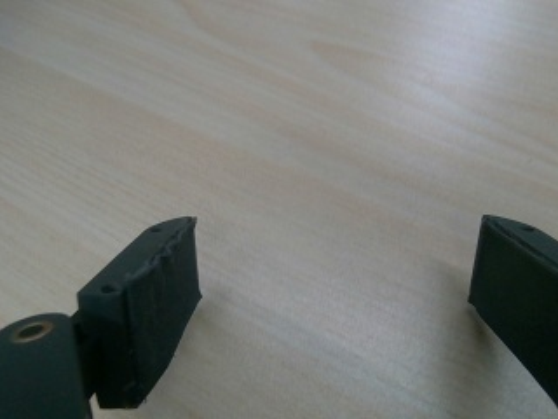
straight-line distance the bare wooden table @ 323,105 to the spot at 56,205 ... 0.10 metres
the bare wooden table @ 323,105 range from camera ... 0.14 metres
the spot at 276,105 distance from lens ... 0.14 metres
the spot at 56,205 observed depth ... 0.13 metres
the spot at 496,302 distance from viewpoint ... 0.08 metres
the spot at 387,306 z-depth ... 0.10 metres
depth at the spot at 360,281 ... 0.11 metres
